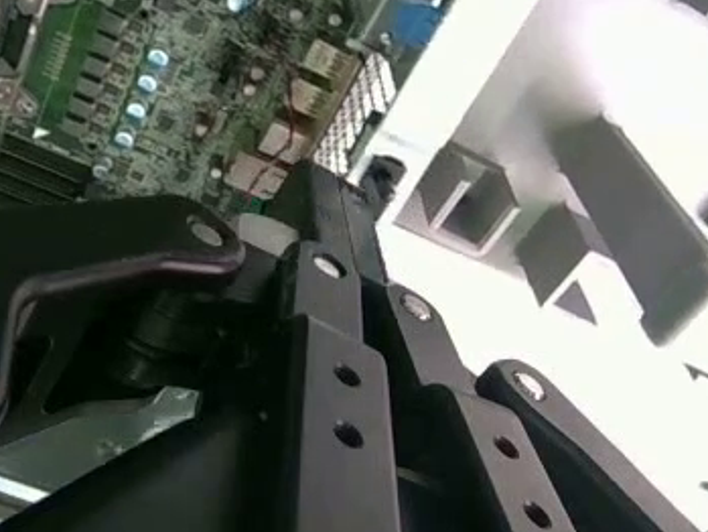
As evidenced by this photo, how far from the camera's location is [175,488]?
7.5 centimetres

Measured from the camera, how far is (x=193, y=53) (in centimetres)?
33.5

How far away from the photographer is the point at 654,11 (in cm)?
35.2

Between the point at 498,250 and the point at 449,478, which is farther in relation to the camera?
the point at 498,250

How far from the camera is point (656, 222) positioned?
0.310m

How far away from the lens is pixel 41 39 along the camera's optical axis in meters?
0.326

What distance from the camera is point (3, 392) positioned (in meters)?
0.069

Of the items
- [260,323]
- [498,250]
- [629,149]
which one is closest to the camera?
[260,323]

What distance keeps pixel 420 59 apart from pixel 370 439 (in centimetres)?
12.3

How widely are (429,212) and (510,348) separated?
0.401 feet

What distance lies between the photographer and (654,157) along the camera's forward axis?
39.0cm

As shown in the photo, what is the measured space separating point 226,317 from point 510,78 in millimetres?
285

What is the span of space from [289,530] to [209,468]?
16mm

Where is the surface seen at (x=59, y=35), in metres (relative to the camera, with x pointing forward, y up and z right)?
(0.326, 0.098, -0.124)

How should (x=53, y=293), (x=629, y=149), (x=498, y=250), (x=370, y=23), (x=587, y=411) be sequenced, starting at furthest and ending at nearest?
(x=587, y=411), (x=498, y=250), (x=629, y=149), (x=370, y=23), (x=53, y=293)

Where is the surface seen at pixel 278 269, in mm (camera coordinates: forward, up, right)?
(120, 0, -11)

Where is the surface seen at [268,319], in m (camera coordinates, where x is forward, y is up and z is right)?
(0.109, -0.007, -0.012)

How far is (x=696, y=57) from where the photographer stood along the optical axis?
36.5cm

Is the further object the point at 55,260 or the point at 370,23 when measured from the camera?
the point at 370,23

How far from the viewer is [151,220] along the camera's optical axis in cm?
10.5

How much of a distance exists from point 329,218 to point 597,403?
1.235 feet

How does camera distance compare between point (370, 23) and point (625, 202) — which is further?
point (625, 202)

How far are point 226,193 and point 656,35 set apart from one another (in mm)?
201
